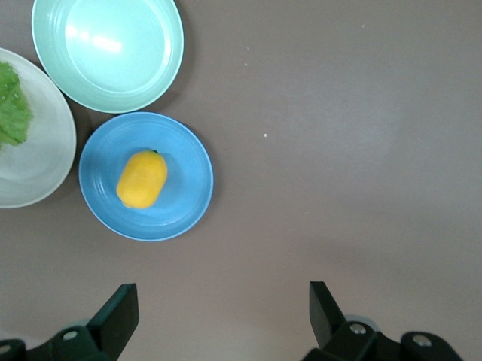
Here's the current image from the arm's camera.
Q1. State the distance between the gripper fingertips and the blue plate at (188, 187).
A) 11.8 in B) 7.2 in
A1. A

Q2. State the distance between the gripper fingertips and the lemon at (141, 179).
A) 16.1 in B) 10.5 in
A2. B

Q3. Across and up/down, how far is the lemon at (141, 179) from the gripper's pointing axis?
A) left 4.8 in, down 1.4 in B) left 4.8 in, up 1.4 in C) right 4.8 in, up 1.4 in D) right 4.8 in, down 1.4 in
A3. B

